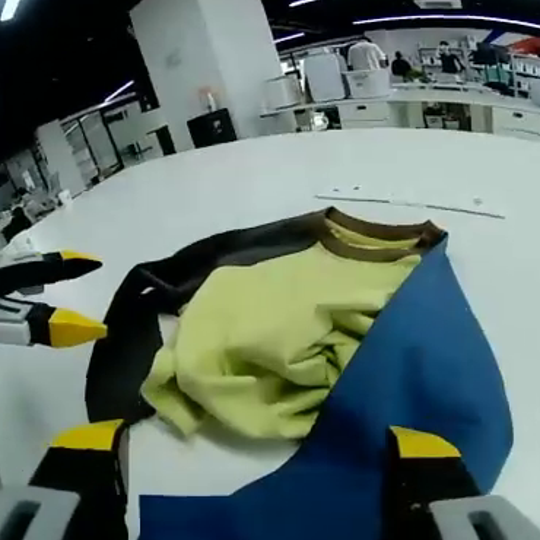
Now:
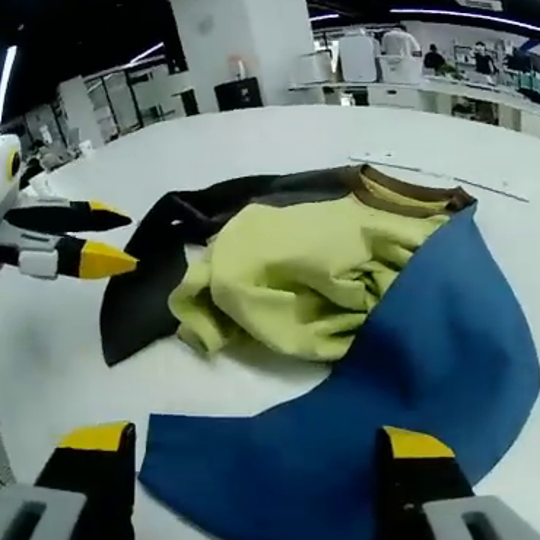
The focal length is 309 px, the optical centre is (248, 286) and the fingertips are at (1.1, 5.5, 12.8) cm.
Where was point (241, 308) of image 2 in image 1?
[206, 397]
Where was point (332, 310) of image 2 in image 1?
[293, 388]
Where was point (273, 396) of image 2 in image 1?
[247, 474]
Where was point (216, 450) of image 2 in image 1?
[202, 525]
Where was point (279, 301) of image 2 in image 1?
[241, 386]
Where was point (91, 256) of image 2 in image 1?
[59, 326]
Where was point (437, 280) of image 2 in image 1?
[404, 336]
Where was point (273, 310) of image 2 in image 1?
[237, 394]
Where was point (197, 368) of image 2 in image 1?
[177, 450]
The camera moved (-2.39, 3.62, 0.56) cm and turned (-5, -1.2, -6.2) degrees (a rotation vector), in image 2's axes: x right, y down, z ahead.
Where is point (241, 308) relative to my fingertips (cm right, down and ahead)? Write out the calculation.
Same point in image 1: (206, 397)
Lens distortion: too large to triangulate
Estimated depth: about 18.0 cm
Right of the camera = (x - centre x) * depth / focal length = (241 - 248) * 18.0 / 309 = -0.4 cm
Down from the camera = (y - centre y) * depth / focal length = (308 - 286) * 18.0 / 309 = 1.3 cm
Offset = (right, down, depth) - fingertips = (-0.4, 1.3, 18.0) - (1.1, 5.5, 12.8) = (-1.5, -4.2, 5.2) cm
Is that point where the fingertips would close? no
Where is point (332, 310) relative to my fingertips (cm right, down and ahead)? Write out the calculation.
Same point in image 1: (293, 388)
Lens distortion: too large to triangulate
Estimated depth: about 18.3 cm
Right of the camera = (x - centre x) * depth / focal length = (332 - 248) * 18.3 / 309 = 5.0 cm
Down from the camera = (y - centre y) * depth / focal length = (310 - 286) * 18.3 / 309 = 1.4 cm
Offset = (right, down, depth) - fingertips = (5.0, 1.4, 18.3) - (1.1, 5.5, 12.8) = (3.9, -4.1, 5.5) cm
Is that point where the fingertips would close? no
